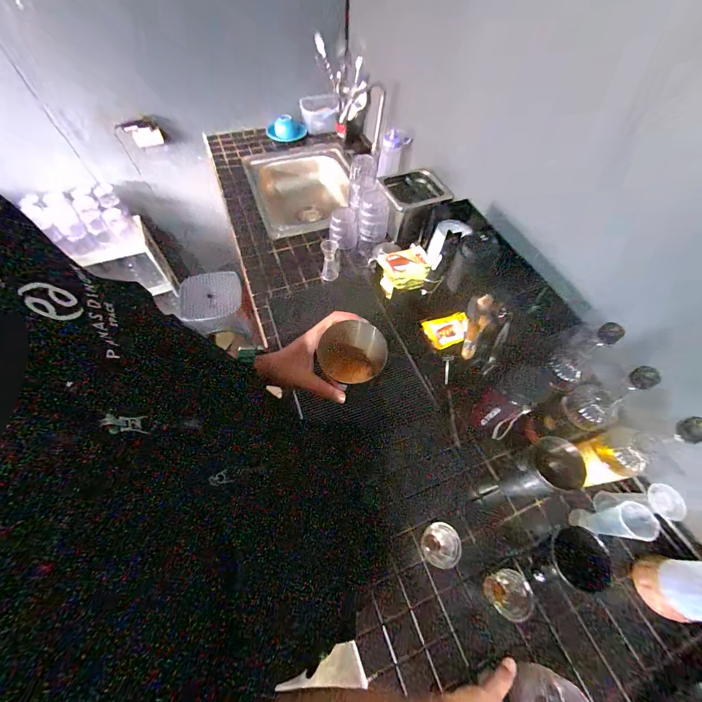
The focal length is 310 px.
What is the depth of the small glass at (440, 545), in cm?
52.8
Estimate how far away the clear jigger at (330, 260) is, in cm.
85.1
